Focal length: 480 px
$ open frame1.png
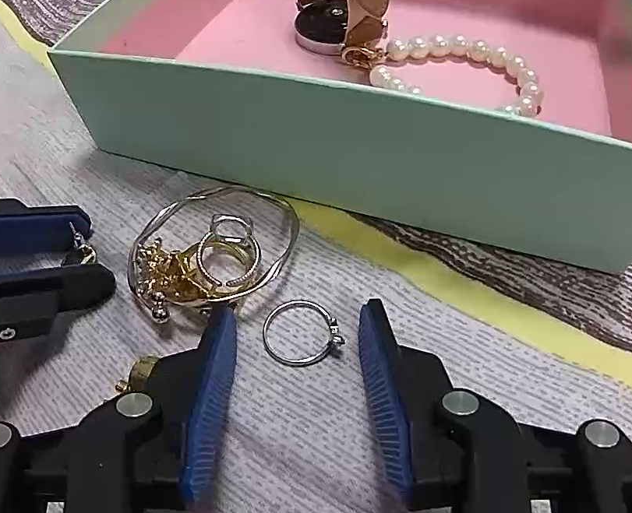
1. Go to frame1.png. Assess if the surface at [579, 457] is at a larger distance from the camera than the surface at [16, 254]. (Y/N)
N
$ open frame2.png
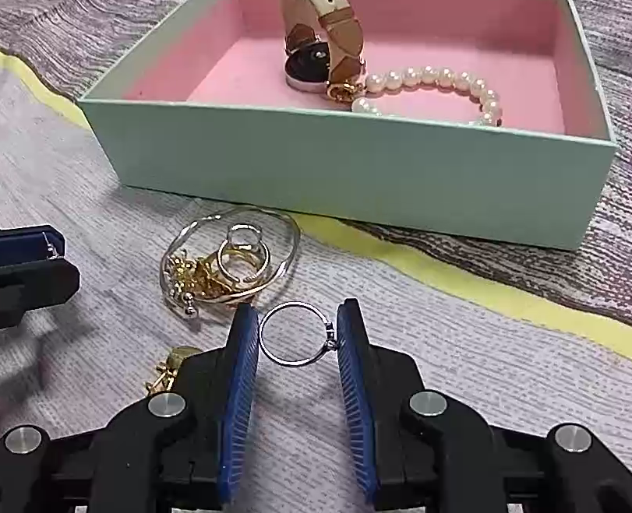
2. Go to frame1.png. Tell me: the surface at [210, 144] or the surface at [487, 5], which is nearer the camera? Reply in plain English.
Out of the surface at [210, 144] and the surface at [487, 5], closest to the camera is the surface at [210, 144].
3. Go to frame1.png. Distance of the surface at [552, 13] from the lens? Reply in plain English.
The camera is separated from the surface at [552, 13] by 0.193 meters.
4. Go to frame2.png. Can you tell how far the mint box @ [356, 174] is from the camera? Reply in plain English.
The camera sees the mint box @ [356, 174] at a depth of 0.157 meters.
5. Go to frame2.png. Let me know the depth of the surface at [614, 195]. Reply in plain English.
The estimated depth of the surface at [614, 195] from the camera is 0.168 meters.
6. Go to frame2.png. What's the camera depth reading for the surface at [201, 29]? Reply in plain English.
The distance between the camera and the surface at [201, 29] comes out to 0.239 meters.
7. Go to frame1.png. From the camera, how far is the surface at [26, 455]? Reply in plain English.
Looking through the camera, the surface at [26, 455] is about 0.066 meters away.
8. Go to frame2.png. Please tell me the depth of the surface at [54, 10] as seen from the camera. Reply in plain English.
The surface at [54, 10] is at a depth of 0.301 meters.
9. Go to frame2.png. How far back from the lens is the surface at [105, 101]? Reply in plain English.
Seen from the camera, the surface at [105, 101] lies at a depth of 0.166 meters.
